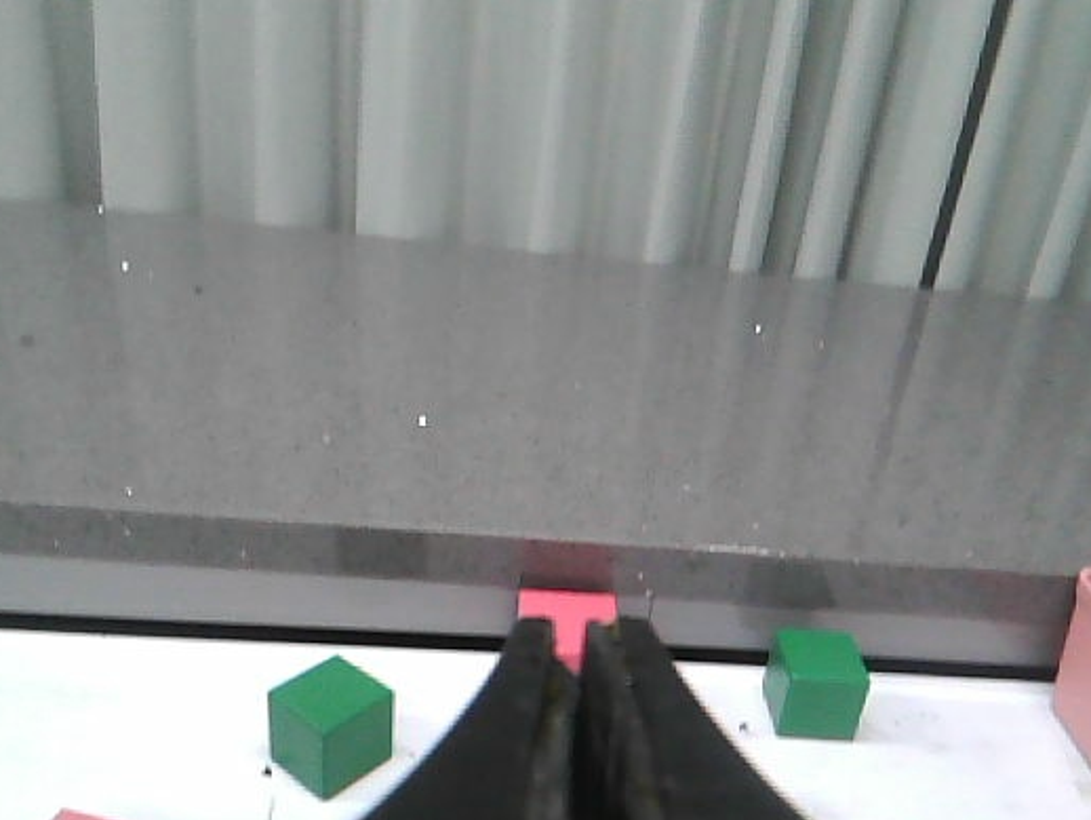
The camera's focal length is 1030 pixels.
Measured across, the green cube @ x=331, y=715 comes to 74 millimeters.
